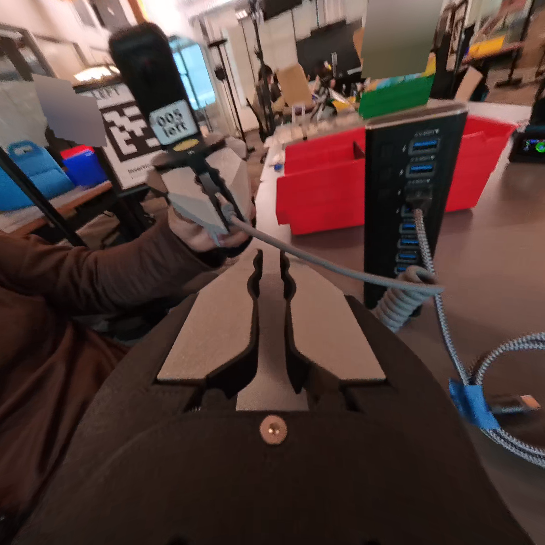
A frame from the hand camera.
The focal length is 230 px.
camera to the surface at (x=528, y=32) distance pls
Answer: 383.4 cm
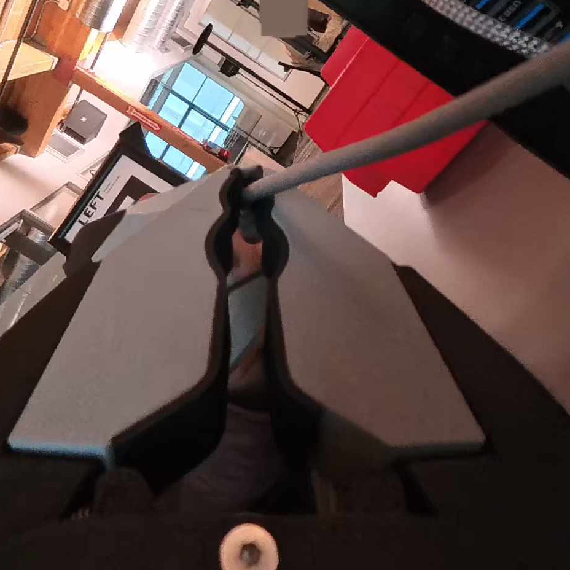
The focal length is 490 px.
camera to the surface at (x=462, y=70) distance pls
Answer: 16.3 cm
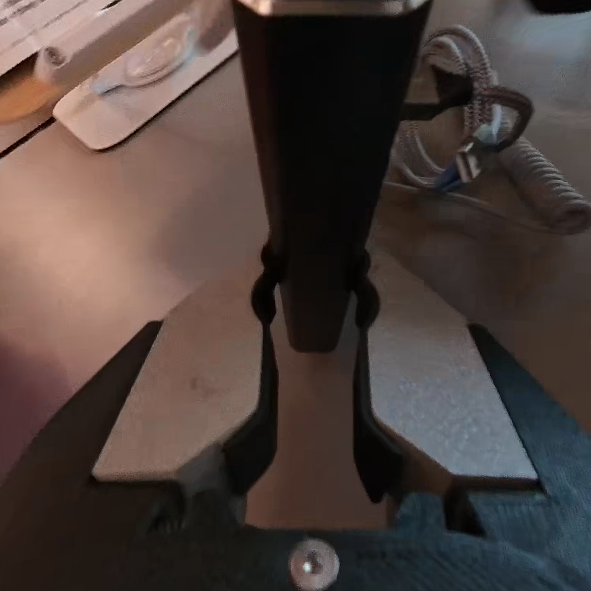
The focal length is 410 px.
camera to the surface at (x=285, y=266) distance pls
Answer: 10.9 cm
